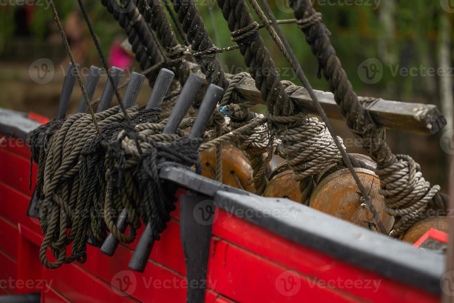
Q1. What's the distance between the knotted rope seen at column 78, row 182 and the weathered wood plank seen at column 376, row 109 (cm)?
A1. Approx. 71.8 centimetres

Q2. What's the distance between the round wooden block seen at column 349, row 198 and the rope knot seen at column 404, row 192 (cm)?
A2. Approx. 16.3 centimetres

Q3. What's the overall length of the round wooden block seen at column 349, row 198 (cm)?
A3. Approx. 20.0 centimetres

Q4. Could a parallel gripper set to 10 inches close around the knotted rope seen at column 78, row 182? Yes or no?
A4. Yes

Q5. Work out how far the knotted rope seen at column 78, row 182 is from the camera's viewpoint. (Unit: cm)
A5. Approx. 163.4 centimetres

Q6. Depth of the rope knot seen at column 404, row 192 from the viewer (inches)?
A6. Approx. 59.2 inches

